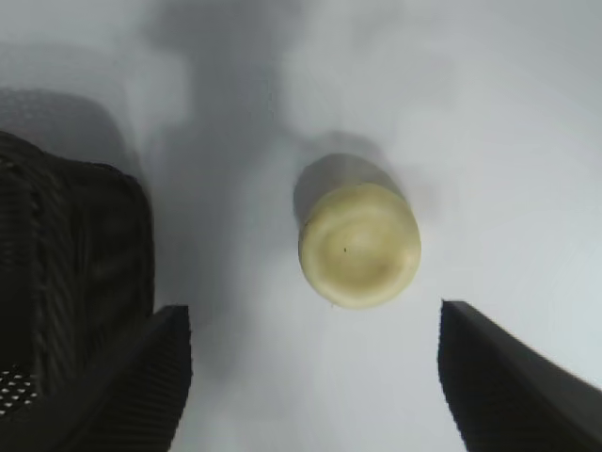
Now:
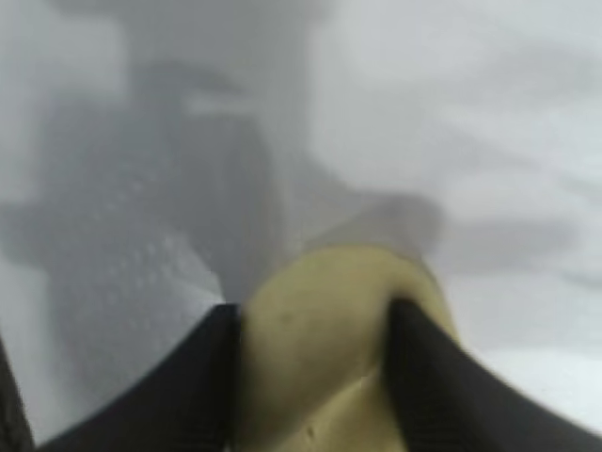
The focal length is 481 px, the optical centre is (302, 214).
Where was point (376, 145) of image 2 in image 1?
[387, 137]
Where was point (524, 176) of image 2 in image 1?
[460, 161]
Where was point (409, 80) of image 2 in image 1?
[407, 106]
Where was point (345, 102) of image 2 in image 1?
[374, 113]
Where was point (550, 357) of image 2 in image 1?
[469, 266]
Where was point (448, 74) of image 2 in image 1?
[426, 105]
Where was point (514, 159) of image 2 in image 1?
[455, 152]
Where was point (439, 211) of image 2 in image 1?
[416, 175]
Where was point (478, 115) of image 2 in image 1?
[439, 127]
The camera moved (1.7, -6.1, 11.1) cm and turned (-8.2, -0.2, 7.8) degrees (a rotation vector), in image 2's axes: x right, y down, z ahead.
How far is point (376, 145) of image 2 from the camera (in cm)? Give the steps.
Same point in image 1: (387, 137)
Lens distortion: small
With the camera's turn undone = (387, 137) rotated by (8.2, 0.2, -7.8) degrees = (375, 53)
Disparity in y = 53 - 145 = -92 px
Pixels from centre = 53 - 214 = -161 px
Depth = (focal length * move down - pixels from centre * move ahead) / disparity = (481 * (-6.1) - (-161) * 11.1) / (-92) = (-2934.1 - (-1787.1)) / (-92) = -1147 / (-92) = 12.5 cm
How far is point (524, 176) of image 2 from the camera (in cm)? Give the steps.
Same point in image 1: (460, 161)
Lens distortion: small
With the camera's turn undone = (460, 161) rotated by (8.2, 0.2, -7.8) degrees = (453, 68)
Disparity in y = 68 - 176 = -108 px
Pixels from centre = 68 - 214 = -146 px
Depth = (focal length * move down - pixels from centre * move ahead) / disparity = (481 * (-6.1) - (-146) * 11.1) / (-108) = (-2934.1 - (-1620.6)) / (-108) = -1313.5 / (-108) = 12.2 cm
